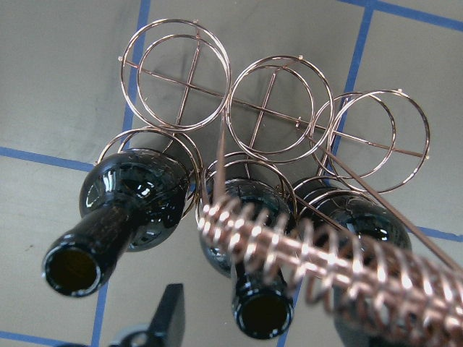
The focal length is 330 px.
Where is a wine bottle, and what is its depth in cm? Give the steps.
Position in the image: (134, 193)
Opposite edges: (79, 206), (154, 245)
Size in pixels = √((154 − 79)² + (245 − 206)²) = 85 px
True size ≈ 5.9 cm
Depth = focal length × true size / size in pixels = 330 × 5.9 / 85 = 22.9 cm
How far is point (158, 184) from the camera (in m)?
0.223
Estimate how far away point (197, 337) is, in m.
0.431
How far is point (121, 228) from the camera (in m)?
0.171
